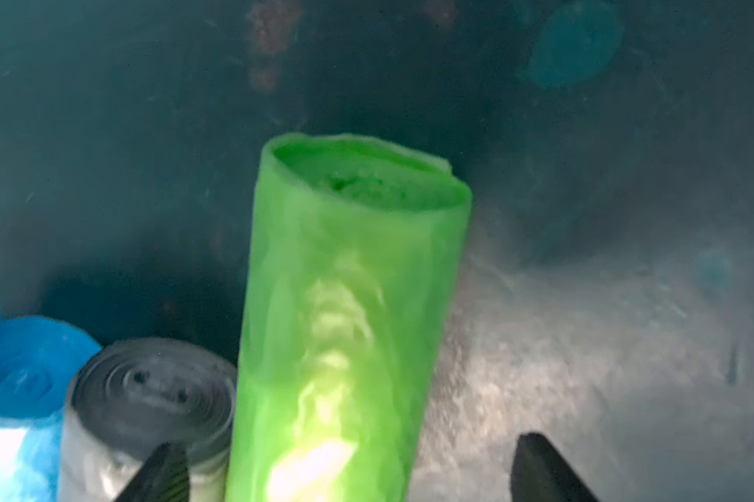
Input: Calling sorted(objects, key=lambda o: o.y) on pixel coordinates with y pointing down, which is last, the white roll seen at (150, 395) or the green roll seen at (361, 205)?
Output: the white roll
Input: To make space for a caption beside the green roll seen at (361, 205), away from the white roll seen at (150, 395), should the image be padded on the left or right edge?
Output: right
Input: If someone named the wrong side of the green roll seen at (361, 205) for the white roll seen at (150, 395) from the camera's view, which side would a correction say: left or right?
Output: left
